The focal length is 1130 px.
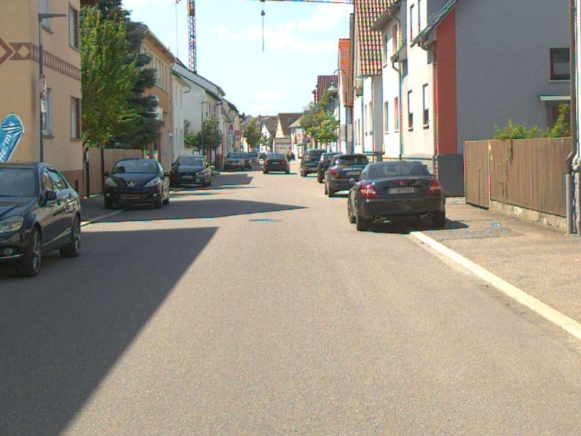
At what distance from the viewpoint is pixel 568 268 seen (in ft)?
46.3

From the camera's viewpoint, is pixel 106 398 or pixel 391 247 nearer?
pixel 106 398

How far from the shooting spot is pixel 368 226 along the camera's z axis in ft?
73.8

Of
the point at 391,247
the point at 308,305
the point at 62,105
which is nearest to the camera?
the point at 308,305

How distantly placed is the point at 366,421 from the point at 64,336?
4.05m

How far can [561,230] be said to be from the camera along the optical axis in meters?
20.0

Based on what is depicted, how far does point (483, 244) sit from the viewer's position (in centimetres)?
1806

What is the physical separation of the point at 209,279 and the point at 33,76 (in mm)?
16404

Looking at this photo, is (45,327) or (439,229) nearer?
(45,327)

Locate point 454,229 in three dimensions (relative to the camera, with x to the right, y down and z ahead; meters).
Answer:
(3.11, 0.20, 21.44)

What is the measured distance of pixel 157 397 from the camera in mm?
7343

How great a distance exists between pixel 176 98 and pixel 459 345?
233ft

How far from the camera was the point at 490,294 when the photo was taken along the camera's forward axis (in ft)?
40.8

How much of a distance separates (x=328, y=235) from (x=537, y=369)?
43.0 feet

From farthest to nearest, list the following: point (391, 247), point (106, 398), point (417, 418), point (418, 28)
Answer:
point (418, 28)
point (391, 247)
point (106, 398)
point (417, 418)

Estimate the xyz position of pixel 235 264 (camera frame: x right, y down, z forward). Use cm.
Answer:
(-77, 61, 1583)

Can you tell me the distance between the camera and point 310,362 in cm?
854

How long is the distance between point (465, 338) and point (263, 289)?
151 inches

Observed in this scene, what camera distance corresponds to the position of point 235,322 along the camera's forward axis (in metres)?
10.4

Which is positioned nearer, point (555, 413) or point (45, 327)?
point (555, 413)

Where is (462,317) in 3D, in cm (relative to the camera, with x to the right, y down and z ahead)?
(162, 89, 1078)

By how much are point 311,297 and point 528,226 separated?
32.3 ft

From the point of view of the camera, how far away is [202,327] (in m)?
10.2
